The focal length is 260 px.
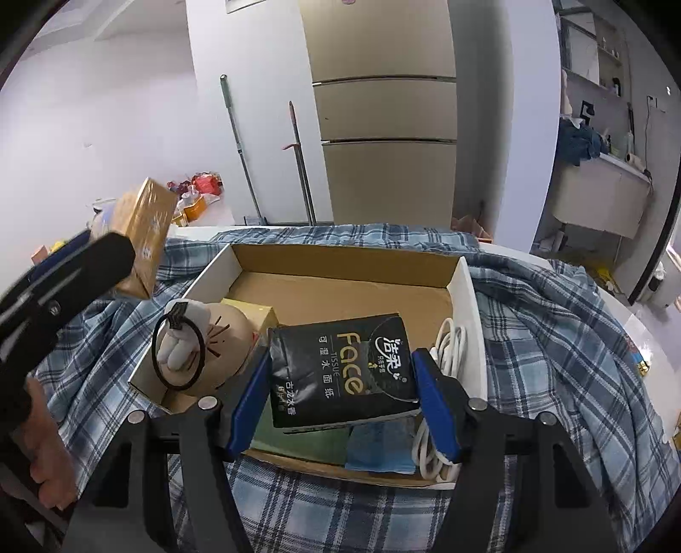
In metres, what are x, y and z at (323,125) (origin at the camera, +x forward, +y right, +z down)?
(0.860, -0.060, -0.599)

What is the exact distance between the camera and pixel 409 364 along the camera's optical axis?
10.6 centimetres

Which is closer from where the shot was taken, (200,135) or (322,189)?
(322,189)

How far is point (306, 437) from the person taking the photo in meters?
0.14

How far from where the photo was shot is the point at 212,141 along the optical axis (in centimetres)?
142.8

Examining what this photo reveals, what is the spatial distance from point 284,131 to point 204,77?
0.72m

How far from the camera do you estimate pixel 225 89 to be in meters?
1.16

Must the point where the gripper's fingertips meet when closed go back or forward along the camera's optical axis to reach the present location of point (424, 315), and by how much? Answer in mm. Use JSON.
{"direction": "forward", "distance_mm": 88}

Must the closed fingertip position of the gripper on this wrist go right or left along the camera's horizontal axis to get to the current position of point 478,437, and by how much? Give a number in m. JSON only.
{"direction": "right", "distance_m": 0.038}

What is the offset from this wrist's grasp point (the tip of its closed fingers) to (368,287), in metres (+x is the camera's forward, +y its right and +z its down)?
(0.120, 0.027, -0.033)

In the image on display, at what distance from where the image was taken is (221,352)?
15.9 centimetres

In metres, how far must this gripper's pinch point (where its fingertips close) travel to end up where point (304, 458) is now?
0.07

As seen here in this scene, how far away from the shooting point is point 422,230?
32.6 centimetres

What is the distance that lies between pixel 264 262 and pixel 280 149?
1426 mm

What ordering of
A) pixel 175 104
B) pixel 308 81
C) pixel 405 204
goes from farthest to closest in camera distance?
1. pixel 175 104
2. pixel 308 81
3. pixel 405 204

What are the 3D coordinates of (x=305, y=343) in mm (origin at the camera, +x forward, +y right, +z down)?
(111, -15, 25)

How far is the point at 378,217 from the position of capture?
1.09 meters

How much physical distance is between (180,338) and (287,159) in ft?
5.09

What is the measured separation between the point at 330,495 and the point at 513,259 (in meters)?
0.24

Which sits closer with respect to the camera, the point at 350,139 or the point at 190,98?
the point at 350,139

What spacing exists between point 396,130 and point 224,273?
0.85m

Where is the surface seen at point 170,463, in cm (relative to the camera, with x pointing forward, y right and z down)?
(12.9, -12.5, 13.3)

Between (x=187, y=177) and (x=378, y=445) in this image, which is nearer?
(x=378, y=445)

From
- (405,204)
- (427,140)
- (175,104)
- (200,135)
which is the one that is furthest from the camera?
(200,135)

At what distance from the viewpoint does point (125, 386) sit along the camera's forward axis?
0.18 meters

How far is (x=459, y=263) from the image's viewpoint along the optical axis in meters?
0.21

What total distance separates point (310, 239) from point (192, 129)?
3.23 m
